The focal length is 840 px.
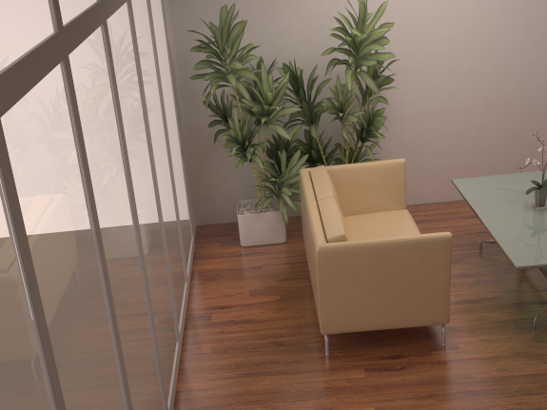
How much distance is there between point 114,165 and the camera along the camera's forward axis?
4.03 meters

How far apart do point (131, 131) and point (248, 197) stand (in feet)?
12.1

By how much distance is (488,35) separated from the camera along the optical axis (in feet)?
26.1

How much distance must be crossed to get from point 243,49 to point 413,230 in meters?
2.13

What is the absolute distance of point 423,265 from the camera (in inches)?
218

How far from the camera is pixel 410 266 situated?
552 centimetres

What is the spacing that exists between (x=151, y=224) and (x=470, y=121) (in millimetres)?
4094

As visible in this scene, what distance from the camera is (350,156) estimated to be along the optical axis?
25.8 feet

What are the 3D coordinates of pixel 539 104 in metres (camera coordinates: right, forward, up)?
(2.41, 8.17, 0.89)

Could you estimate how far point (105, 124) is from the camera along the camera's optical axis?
390 cm

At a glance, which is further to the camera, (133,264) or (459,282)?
(459,282)

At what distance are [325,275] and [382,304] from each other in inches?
17.3

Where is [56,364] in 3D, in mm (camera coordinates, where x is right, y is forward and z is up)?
(-684, 2569, -498)

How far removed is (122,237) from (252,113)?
4010mm

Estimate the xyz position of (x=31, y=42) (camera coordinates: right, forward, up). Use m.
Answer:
(-0.78, 2.75, 0.52)

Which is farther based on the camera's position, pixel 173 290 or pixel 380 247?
pixel 173 290

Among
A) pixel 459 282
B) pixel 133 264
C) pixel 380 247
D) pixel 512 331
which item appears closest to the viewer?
pixel 133 264

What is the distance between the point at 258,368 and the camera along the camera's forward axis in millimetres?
5619

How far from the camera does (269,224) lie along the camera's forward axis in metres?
7.69

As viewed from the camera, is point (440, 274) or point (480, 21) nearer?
point (440, 274)

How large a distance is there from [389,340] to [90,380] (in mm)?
3227

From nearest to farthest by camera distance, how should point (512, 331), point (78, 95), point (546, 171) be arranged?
point (78, 95) < point (512, 331) < point (546, 171)

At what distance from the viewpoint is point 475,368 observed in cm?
542
